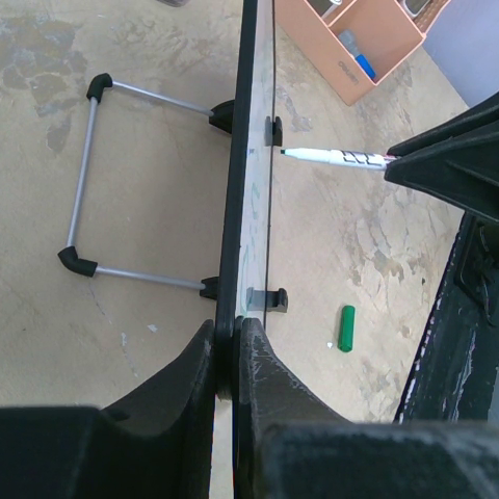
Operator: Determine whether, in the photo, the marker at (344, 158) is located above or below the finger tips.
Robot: above
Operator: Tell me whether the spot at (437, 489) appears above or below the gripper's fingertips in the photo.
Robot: below
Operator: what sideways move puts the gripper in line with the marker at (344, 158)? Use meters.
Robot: 0.063 m to the right
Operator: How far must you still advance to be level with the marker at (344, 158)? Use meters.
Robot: 0.156 m
